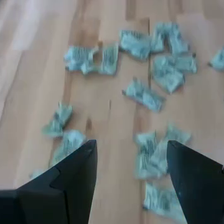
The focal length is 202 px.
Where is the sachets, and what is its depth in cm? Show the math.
Location: (144, 94)
Edge pixels: (128, 85), (162, 105)
Size in pixels = √((162 − 128)² + (105 − 85)²) = 39 px
True size ≈ 5.3 cm
Distance = focal length × true size ÷ size in pixels = 202 × 5.3 ÷ 39 = 27.5 cm
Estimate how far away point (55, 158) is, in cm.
25.4
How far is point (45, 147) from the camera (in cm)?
27.2
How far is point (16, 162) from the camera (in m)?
0.270
